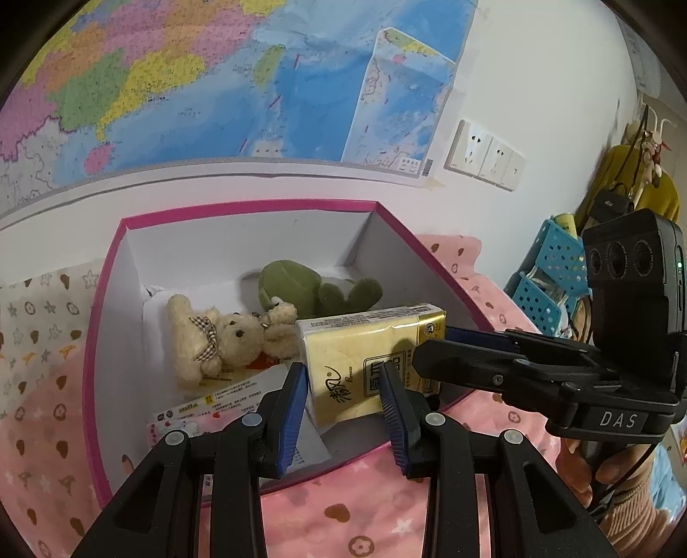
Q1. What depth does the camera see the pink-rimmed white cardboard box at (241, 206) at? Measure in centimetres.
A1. 23.6 cm

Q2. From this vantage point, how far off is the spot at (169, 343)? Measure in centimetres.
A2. 22.1 cm

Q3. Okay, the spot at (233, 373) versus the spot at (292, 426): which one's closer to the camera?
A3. the spot at (292, 426)

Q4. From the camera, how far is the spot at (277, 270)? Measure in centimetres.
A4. 24.6 cm

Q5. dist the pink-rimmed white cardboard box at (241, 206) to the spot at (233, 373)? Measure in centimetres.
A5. 15.8 cm

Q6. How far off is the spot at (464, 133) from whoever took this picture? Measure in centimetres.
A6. 30.8 cm

